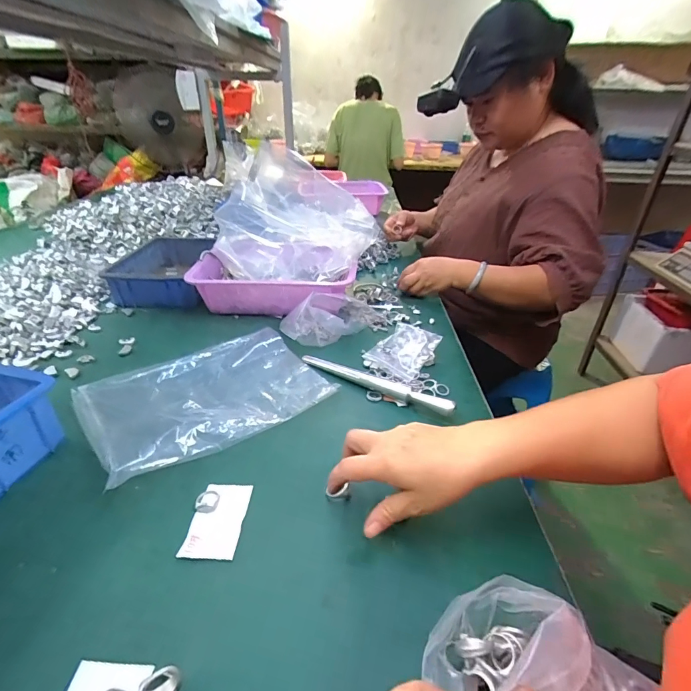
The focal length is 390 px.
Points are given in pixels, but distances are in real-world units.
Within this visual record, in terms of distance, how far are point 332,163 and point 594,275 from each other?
211.4 centimetres

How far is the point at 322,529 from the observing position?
1.199 feet

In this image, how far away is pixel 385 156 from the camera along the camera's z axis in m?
2.329

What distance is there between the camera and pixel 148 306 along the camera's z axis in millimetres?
750

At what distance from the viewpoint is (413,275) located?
754mm

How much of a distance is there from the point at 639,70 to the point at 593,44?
0.950 ft

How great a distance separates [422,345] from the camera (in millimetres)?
601

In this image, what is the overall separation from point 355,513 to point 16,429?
1.182 feet

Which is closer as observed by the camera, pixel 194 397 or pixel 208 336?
pixel 194 397

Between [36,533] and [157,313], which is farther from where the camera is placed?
[157,313]

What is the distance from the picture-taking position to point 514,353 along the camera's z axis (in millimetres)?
916

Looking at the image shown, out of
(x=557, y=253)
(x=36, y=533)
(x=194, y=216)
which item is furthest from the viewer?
(x=194, y=216)

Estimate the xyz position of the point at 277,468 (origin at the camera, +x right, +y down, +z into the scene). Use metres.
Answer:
(-0.075, 0.136, 0.427)

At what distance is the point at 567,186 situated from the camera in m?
0.674

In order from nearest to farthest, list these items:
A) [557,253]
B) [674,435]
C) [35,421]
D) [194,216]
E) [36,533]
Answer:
1. [674,435]
2. [36,533]
3. [35,421]
4. [557,253]
5. [194,216]

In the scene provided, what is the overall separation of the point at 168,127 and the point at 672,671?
84.15 inches

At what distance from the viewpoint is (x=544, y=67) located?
658 millimetres

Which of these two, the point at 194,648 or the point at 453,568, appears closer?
the point at 194,648

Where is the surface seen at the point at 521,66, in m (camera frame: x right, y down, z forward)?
(0.296, -0.468, 0.649)

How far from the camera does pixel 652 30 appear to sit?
1.485 metres

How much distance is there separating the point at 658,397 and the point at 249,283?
0.572 meters

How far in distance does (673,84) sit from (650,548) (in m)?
1.892

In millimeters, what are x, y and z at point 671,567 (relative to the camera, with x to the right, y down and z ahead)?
(861, 587, 1021)
